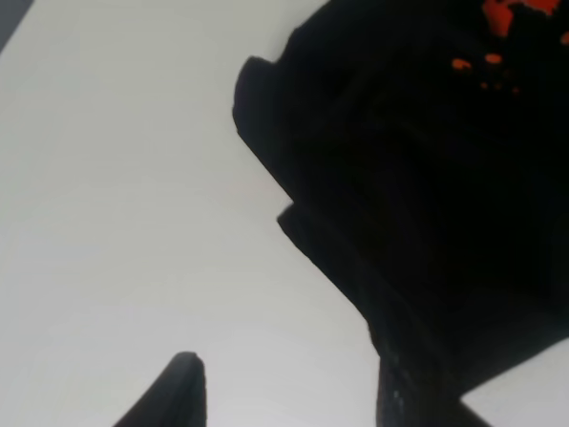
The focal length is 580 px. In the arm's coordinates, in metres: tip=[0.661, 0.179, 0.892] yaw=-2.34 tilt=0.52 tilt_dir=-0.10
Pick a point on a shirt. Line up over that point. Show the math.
Shirt: at (416, 191)
Spot straight below the gripper: (385, 294)
Gap right in the picture ≈ 0.015 m
Gap up in the picture ≈ 0.048 m
Picture right, in the arm's axes = (cos(yaw), sin(yaw)) = (cos(-2.34), sin(-2.34)) = (-0.696, -0.718)
Picture up, in the arm's axes = (-sin(yaw), cos(yaw)) = (0.718, -0.696)
Move = gap right · picture right + gap up · picture up = 0.015 · (-0.696, -0.718) + 0.048 · (0.718, -0.696) = (0.024, -0.044) m
New position = tip + move = (0.661, 0.179) + (0.024, -0.044) = (0.685, 0.135) m
Length of the move = √(0.024² + (-0.044)²) = 0.050 m
Lined up before moving (within 0.02 m)? 0.050 ≥ 0.02, so no
